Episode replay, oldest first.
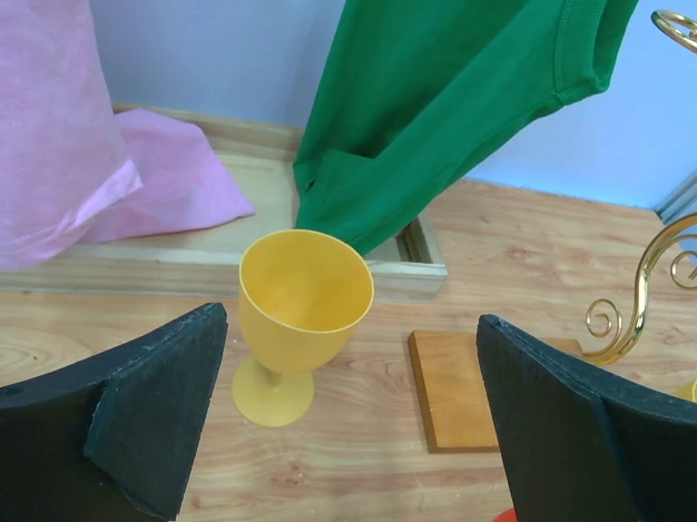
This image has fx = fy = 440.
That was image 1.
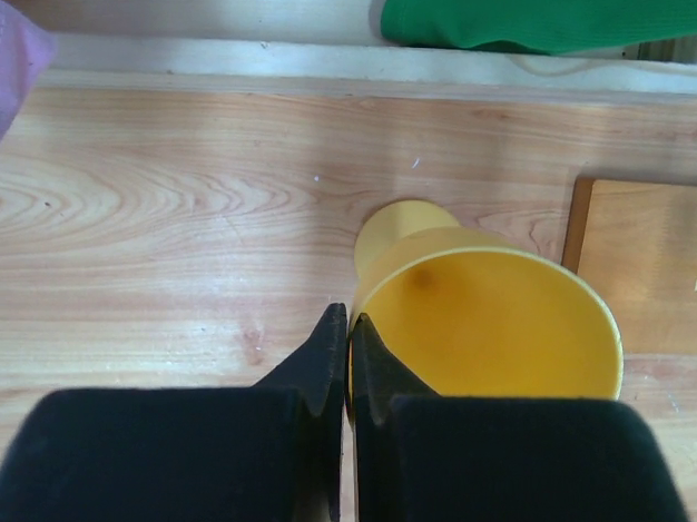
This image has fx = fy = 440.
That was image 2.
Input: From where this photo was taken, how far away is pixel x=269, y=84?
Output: 22cm
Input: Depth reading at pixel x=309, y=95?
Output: 26cm
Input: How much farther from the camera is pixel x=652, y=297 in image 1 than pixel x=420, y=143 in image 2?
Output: 36cm
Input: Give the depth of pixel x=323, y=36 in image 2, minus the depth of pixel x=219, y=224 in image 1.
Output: -23cm
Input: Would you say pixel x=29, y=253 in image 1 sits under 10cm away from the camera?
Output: no
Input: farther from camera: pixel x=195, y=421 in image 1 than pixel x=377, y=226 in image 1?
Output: no
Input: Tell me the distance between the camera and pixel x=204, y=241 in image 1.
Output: 47cm
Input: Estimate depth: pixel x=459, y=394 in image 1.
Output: 42cm
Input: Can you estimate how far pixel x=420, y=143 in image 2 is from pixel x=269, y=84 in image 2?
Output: 10cm
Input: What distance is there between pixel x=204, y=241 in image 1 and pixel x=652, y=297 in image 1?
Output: 63cm
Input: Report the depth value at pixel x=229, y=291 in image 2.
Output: 28cm
